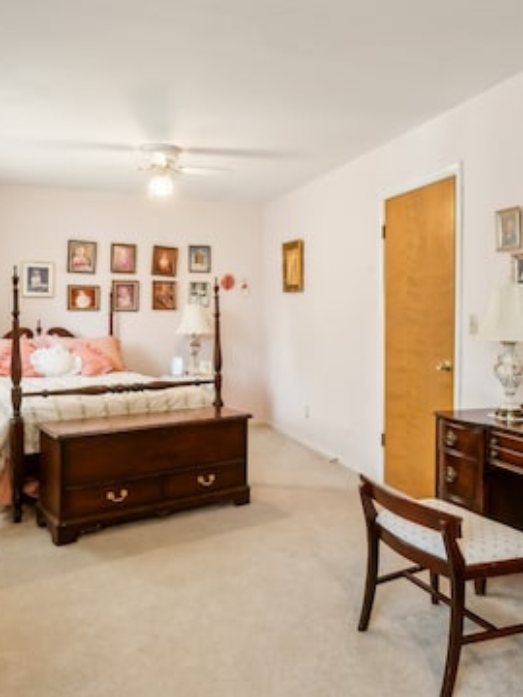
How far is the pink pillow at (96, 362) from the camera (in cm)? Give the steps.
Edge pixels: (76, 360), (113, 360)
Actual size ~ 32.5 cm
Apparent size = 113 - 76 = 37 px
Focal length ~ 600 px
Depth = focal length * actual size / apparent size = 600 * 32.5 / 37 = 527.0 cm
